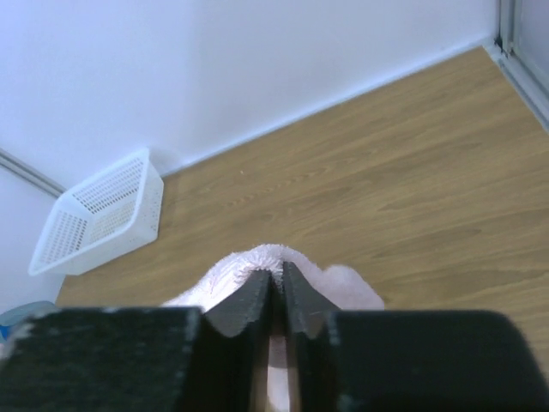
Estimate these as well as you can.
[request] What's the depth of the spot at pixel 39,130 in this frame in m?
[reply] 0.843m
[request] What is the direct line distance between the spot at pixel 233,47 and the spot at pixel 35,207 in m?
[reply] 0.716m
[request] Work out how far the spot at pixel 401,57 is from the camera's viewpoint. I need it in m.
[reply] 0.686m
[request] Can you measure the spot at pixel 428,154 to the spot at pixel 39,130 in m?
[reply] 0.914m
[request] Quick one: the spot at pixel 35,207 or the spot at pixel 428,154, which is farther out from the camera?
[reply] the spot at pixel 35,207
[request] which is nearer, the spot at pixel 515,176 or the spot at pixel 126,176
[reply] the spot at pixel 515,176
